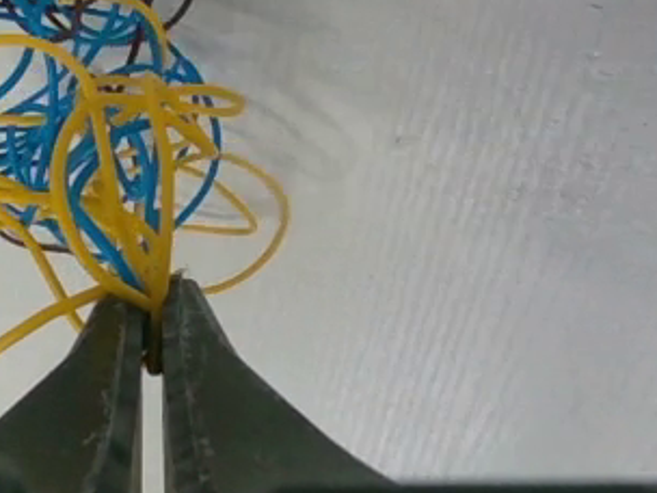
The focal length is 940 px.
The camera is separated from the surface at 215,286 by 28.3 centimetres.
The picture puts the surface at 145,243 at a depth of 13.9 centimetres.
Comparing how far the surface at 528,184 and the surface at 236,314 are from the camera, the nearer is the surface at 528,184.
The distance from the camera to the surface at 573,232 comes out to 23.5 centimetres.
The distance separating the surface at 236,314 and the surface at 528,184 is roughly 9.8 centimetres.
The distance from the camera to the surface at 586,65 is 21.6 centimetres.
